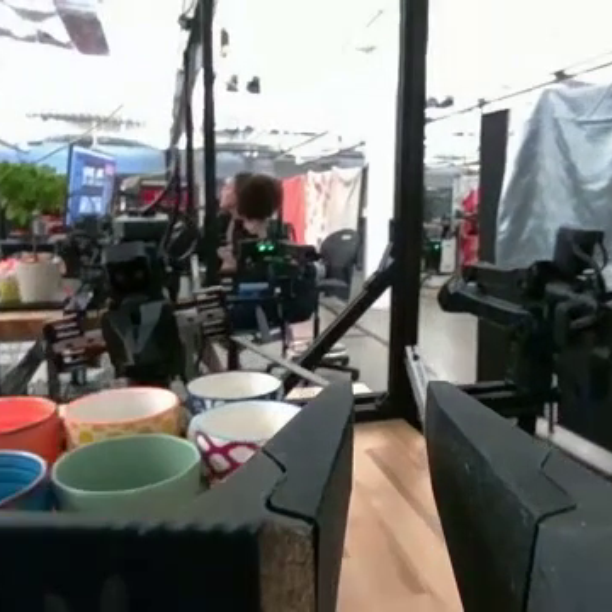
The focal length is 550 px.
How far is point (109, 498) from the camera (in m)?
0.294
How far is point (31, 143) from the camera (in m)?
4.919
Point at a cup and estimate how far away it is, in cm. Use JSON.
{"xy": [116, 470], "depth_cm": 34.9}
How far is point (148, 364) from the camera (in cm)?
52.7
